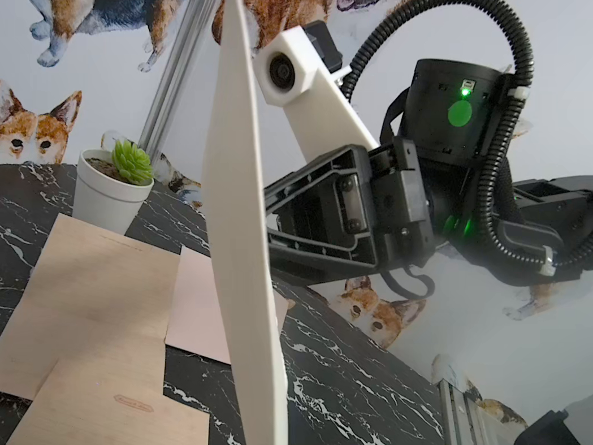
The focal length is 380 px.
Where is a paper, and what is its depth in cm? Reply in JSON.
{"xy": [100, 287], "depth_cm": 39.5}
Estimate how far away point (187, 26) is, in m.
0.706
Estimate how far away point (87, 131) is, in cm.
66.2
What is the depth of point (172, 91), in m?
0.747
